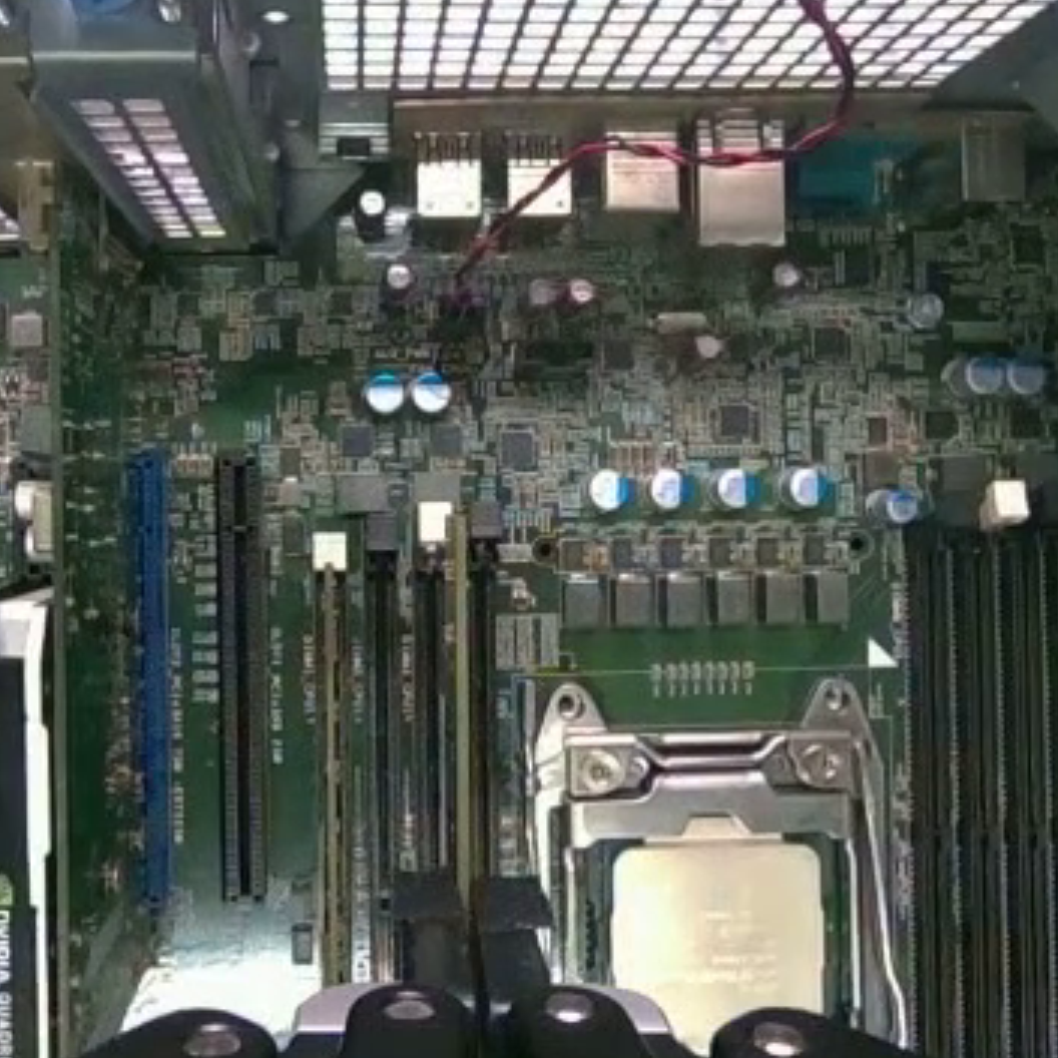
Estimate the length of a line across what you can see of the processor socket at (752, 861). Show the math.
True size: about 7.5 cm
Opposite edges: (540, 871), (894, 855)
Apparent size = sqrt((894 - 540)^2 + (871 - 855)^2) = 354 px
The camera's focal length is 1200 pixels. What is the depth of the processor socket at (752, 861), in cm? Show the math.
Distance = focal length * true size / apparent size = 1200 * 7.5 / 354 = 25.4 cm
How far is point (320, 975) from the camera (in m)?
0.243
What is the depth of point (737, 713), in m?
0.249
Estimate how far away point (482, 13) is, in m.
0.180
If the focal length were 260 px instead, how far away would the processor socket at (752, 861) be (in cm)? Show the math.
Distance = focal length * true size / apparent size = 260 * 7.5 / 354 = 5.5 cm
